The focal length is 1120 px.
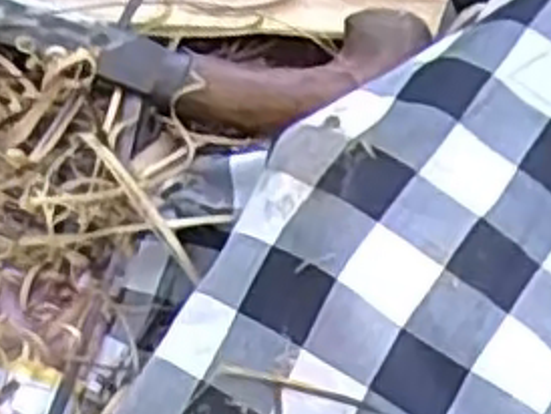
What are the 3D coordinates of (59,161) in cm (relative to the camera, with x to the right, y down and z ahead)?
(-10.7, -2.2, 55.2)

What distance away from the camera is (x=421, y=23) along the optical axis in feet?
1.934

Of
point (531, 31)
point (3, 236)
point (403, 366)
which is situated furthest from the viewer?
point (3, 236)

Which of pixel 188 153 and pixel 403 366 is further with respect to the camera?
pixel 188 153

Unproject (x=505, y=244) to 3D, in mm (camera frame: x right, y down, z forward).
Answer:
(88, 14, 434)

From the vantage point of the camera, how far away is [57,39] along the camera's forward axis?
1.944 ft

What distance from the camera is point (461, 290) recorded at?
42.0 cm

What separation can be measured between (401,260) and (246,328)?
0.209ft

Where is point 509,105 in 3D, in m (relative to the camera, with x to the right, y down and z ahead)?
(0.095, -0.041, 0.464)

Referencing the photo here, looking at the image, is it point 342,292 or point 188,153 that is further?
point 188,153

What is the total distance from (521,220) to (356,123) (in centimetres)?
7.7

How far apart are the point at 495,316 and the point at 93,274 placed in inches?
8.61

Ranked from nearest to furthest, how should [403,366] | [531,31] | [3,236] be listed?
[403,366] → [531,31] → [3,236]

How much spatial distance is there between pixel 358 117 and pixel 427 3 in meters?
0.170

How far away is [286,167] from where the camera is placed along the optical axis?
0.453 meters

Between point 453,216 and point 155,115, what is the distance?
0.204 meters

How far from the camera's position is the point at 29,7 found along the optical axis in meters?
0.605

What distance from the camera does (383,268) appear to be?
420mm

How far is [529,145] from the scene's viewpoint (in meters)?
0.458

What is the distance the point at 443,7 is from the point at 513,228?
0.670ft

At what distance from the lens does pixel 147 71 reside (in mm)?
587

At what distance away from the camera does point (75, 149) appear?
1.817 ft

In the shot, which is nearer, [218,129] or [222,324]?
[222,324]
